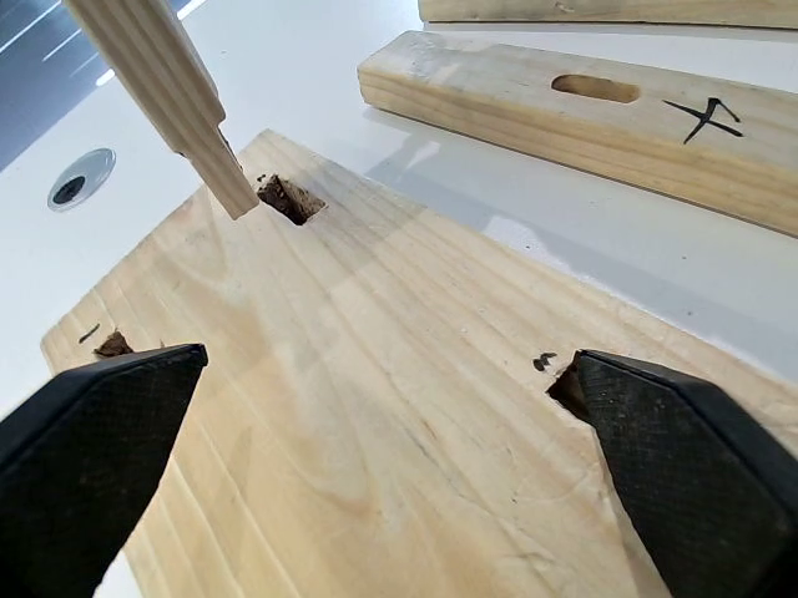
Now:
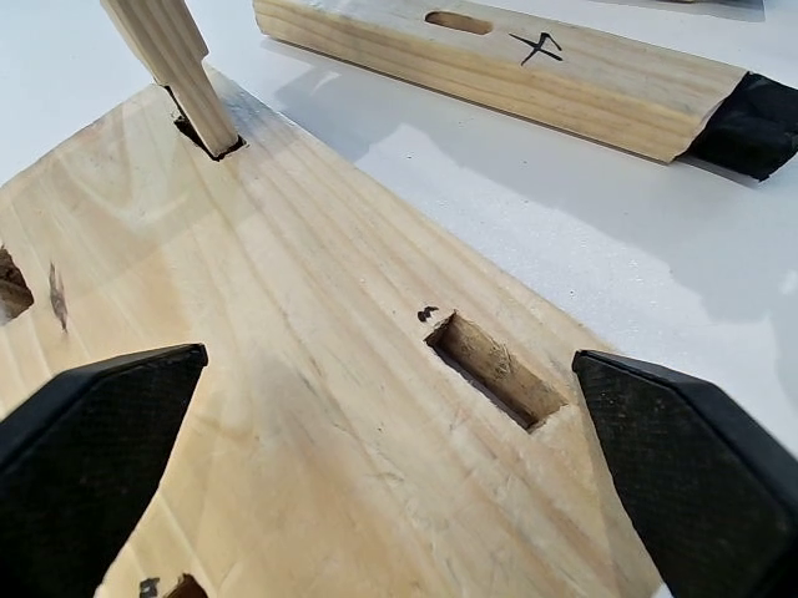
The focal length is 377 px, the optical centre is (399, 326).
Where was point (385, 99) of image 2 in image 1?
[499, 173]
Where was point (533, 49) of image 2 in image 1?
[698, 121]
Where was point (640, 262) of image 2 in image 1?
out of view
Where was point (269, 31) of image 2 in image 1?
[373, 101]
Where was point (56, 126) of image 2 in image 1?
[172, 203]
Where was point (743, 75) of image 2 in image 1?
out of view
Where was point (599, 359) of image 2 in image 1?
on the gripper
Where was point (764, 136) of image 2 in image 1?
out of view
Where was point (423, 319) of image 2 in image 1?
moved
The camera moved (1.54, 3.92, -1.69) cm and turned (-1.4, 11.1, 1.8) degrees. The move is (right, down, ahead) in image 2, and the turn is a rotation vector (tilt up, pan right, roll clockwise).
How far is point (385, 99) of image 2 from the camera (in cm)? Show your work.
Same point in image 1: (499, 173)
Lens distortion: small
With the camera's turn undone = (499, 173) rotated by (1.4, -11.1, -1.8) degrees = (420, 165)
Shift in y = 165 - 99 = 66 px
Pixels from centre = 165 - 326 = -161 px
Depth = (focal length * move down - pixels from centre * move ahead) / shift = (377 * 3.92 - (-161) * (-1.69)) / 66 = (1477.84 - 272.09) / 66 = 1205.75 / 66 = 18.3 cm
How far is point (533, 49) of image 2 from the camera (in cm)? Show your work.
Same point in image 1: (698, 121)
Lens distortion: small
With the camera's turn undone = (698, 121) rotated by (1.4, -11.1, -1.8) degrees = (591, 127)
Shift in y = 127 - 49 = 78 px
Pixels from centre = 127 - 326 = -199 px
Depth = (focal length * move down - pixels from centre * move ahead) / shift = (377 * 3.92 - (-199) * (-1.69)) / 78 = (1477.84 - 336.31) / 78 = 1141.53 / 78 = 14.6 cm
